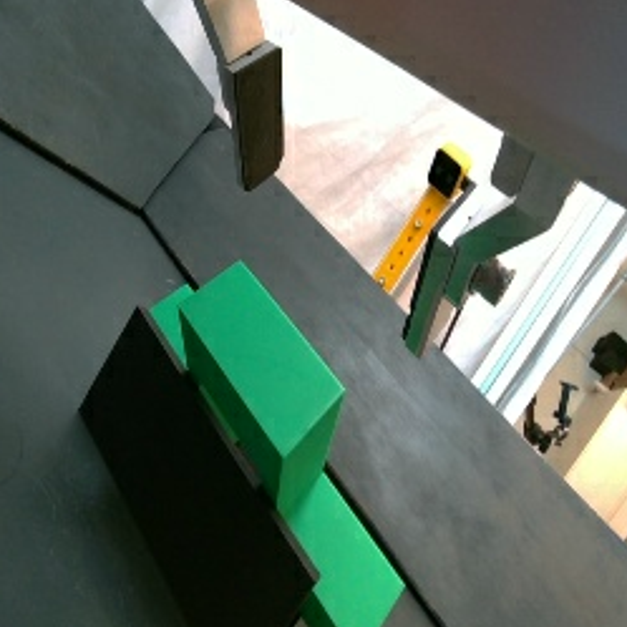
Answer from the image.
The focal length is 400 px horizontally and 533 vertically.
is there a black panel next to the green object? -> Yes, a flat black panel stands right beside the green object.
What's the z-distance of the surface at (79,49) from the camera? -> I'd say 41.1 cm.
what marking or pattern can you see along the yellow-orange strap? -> It has a row of small holes running along it.
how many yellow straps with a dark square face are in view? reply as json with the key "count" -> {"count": 1}
